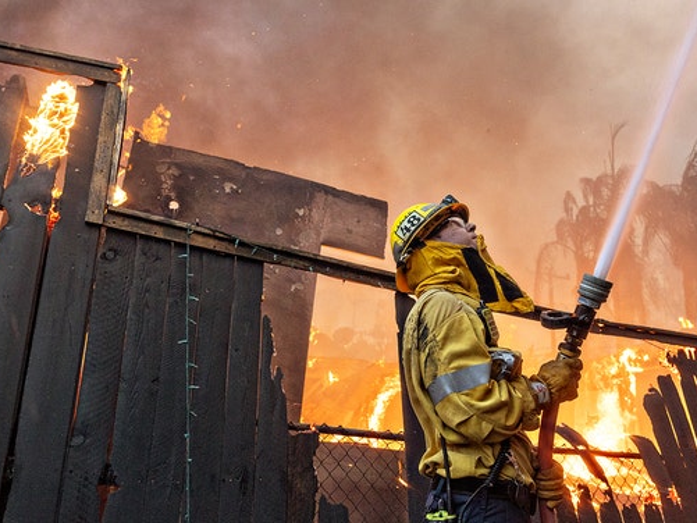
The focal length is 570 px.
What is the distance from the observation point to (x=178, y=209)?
9.03 metres

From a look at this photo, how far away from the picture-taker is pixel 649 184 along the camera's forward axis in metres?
28.7

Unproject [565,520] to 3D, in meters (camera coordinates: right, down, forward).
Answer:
(1.70, 2.03, 4.42)

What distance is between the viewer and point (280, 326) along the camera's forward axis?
9.23 metres

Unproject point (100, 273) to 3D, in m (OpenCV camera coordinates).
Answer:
(-1.47, 0.07, 3.43)

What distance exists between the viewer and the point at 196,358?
3457mm

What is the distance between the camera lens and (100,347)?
327 centimetres

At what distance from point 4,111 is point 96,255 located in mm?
1126

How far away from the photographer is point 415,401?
3.27 m

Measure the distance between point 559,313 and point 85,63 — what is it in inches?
138

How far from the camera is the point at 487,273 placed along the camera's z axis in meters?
3.48

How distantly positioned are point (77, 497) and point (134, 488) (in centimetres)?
27

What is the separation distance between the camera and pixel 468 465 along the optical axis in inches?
107

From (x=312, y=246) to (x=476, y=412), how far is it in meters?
7.33

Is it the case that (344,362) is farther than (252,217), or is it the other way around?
(344,362)

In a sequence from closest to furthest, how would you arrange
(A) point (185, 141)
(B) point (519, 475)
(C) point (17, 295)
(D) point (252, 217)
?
(B) point (519, 475), (C) point (17, 295), (D) point (252, 217), (A) point (185, 141)

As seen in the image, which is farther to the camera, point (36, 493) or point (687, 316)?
point (687, 316)

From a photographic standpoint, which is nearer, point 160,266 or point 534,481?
point 534,481

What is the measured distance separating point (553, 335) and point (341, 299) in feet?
73.7

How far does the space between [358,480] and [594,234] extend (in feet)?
85.3

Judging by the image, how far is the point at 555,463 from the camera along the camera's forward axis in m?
3.00

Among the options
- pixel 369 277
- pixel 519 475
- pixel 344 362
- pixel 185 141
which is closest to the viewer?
pixel 519 475

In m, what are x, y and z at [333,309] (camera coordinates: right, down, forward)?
(-1.49, 4.72, 56.04)
